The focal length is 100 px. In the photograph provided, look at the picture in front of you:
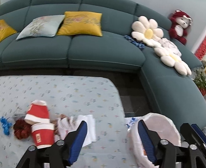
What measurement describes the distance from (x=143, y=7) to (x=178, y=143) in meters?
1.593

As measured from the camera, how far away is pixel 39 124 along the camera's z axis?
0.850 ft

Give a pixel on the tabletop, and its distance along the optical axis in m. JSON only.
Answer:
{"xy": [81, 92], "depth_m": 0.427}

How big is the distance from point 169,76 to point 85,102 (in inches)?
28.98

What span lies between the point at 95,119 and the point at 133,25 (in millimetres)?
1262

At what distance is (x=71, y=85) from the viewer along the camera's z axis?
441mm

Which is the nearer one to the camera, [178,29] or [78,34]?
[78,34]

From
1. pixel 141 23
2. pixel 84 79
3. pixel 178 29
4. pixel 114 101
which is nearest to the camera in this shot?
pixel 114 101

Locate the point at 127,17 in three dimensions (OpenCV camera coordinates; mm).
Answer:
(303, -889, 1156)

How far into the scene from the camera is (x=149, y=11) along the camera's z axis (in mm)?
1133

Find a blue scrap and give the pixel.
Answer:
(5, 125)

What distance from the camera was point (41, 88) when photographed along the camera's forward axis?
39.4cm

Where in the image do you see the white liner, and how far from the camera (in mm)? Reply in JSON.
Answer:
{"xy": [164, 128], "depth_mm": 410}

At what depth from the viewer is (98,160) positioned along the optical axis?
0.258m

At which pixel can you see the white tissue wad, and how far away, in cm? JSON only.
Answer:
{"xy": [90, 128], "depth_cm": 32.4}

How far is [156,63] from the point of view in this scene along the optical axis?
2.830ft

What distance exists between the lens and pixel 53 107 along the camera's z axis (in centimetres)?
35.4

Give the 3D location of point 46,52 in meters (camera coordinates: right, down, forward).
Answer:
(-0.451, -0.259, 0.719)

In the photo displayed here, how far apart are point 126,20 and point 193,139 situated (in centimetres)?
141.8

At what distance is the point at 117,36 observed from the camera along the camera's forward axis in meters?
1.057

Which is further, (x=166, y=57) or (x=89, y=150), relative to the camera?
(x=166, y=57)
